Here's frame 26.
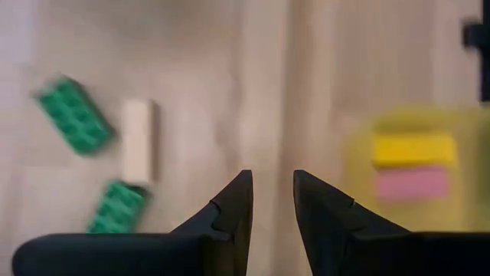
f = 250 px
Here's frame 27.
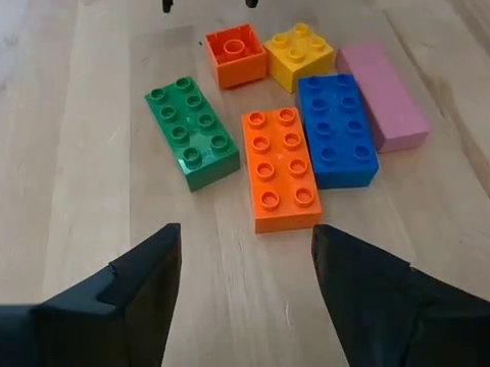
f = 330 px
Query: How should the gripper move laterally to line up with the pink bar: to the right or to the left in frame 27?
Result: right
